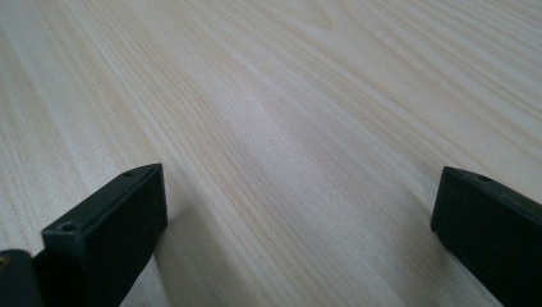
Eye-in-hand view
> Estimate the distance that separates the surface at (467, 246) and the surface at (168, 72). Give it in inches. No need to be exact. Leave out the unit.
5
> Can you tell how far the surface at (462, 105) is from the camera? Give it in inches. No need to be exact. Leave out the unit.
5
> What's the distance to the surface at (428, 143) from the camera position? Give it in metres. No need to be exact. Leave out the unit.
0.11
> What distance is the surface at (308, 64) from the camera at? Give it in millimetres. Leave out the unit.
131
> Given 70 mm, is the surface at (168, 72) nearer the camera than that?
no
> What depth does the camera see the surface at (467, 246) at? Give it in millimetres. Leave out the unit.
72
